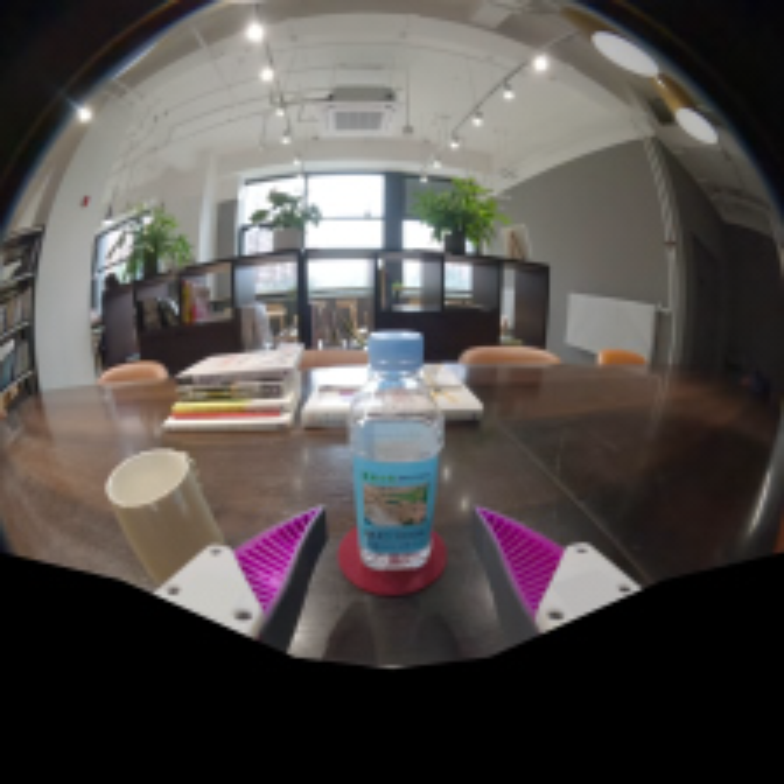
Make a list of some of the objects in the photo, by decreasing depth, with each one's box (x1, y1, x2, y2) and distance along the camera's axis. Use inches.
- white radiator: [567, 294, 658, 360], 122.3 in
- green potted plant: [413, 178, 508, 256], 62.4 in
- green potted plant: [248, 189, 322, 248], 61.0 in
- orange chair: [458, 346, 560, 364], 36.3 in
- orange chair: [301, 350, 368, 371], 34.1 in
- book: [178, 343, 304, 385], 21.0 in
- book: [301, 371, 483, 427], 18.6 in
- red round coaster: [340, 525, 448, 595], 7.7 in
- clear plastic water bottle: [350, 332, 444, 570], 6.6 in
- beige cup: [105, 448, 224, 584], 6.4 in

